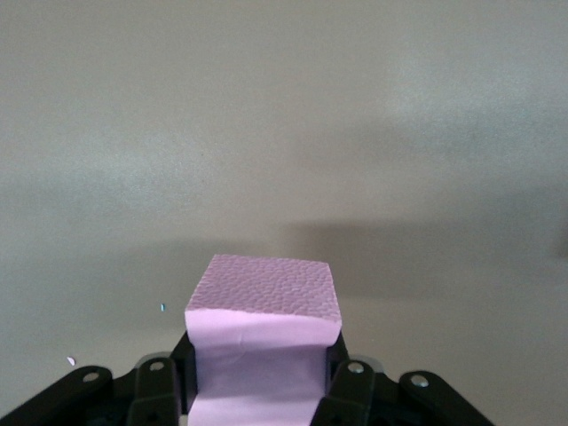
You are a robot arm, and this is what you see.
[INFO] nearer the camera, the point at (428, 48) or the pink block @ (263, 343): the pink block @ (263, 343)
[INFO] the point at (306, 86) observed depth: 25 centimeters
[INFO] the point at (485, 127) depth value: 25 centimeters
